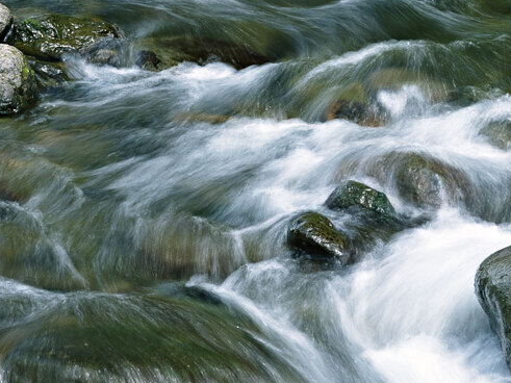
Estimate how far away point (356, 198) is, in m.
4.539
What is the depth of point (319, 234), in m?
4.316
